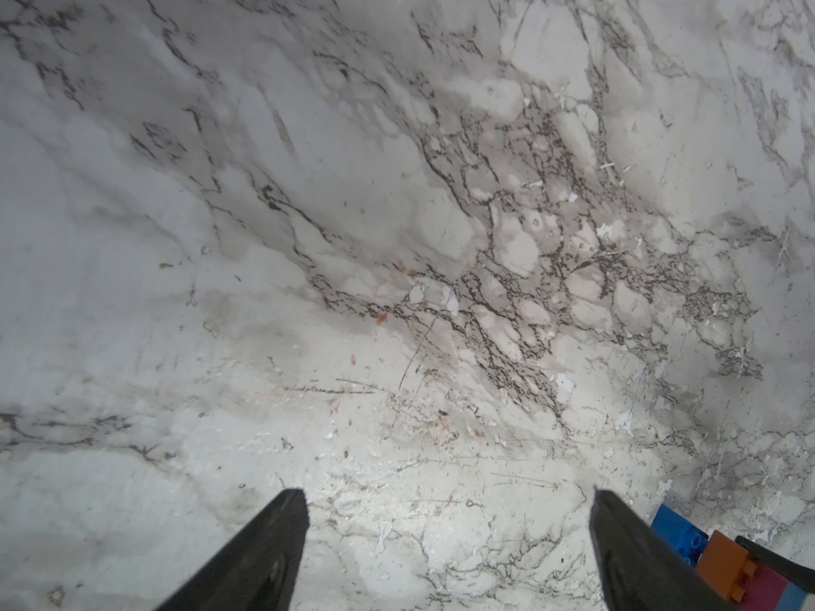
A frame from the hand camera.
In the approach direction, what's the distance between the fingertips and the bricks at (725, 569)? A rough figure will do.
Roughly 6 cm
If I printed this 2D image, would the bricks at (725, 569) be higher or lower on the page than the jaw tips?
Lower
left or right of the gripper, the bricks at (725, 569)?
Right
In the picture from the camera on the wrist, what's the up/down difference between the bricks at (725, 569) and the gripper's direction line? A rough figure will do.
Down 14 cm
